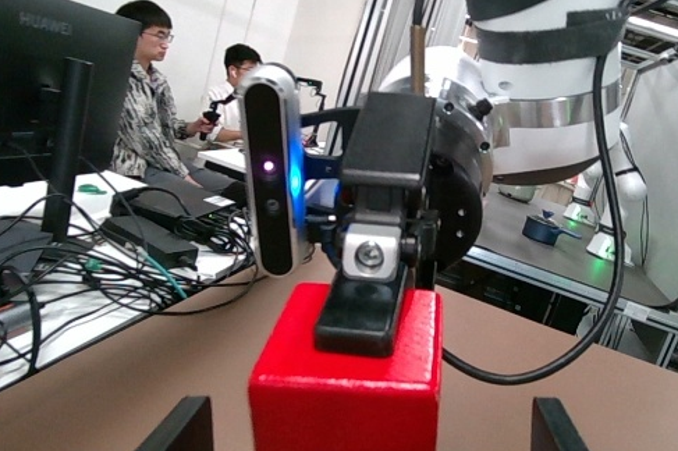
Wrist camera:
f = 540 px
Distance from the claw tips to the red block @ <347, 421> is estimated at 18mm.
